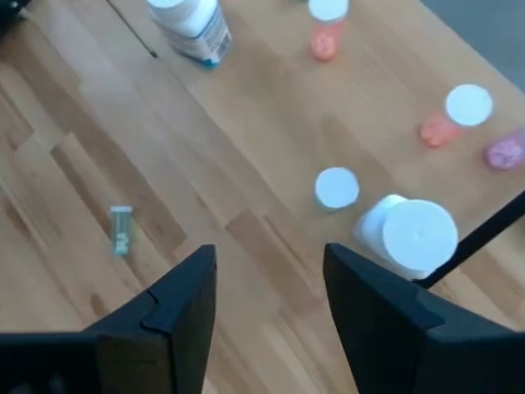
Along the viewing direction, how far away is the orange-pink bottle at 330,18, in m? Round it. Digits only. 0.24
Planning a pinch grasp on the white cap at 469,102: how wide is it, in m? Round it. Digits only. 0.03
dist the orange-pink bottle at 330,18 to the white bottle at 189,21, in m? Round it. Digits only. 0.10
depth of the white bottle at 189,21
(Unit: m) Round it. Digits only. 0.26
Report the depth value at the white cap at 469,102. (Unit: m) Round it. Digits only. 0.22
